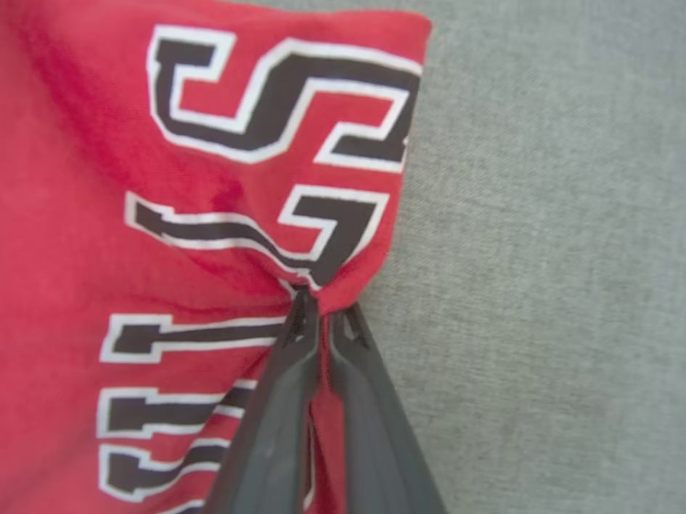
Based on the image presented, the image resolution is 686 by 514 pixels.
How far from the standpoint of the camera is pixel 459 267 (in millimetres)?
105

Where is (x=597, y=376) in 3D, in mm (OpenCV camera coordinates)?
(79, 37, 106)

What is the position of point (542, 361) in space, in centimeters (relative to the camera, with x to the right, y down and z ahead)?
(6.1, 3.2, 10.5)

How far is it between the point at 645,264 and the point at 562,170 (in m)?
0.040

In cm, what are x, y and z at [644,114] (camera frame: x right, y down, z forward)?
(9.8, -4.6, 11.6)

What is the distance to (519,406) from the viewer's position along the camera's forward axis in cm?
10.4

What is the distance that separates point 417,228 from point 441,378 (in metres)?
0.045

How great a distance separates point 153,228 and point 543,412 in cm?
12.6

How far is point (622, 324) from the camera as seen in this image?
0.355 ft

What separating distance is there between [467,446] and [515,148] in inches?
3.61

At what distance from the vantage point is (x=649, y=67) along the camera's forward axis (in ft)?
0.389

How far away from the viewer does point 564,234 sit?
10.9 centimetres

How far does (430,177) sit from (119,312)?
9.5 centimetres

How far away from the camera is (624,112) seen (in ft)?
0.378

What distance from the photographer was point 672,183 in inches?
4.49

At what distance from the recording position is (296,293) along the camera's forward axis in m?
0.093

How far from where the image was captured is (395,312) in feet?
0.338

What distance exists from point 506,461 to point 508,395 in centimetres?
2.1

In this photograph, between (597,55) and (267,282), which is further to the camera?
(597,55)

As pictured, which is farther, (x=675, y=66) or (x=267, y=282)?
(x=675, y=66)
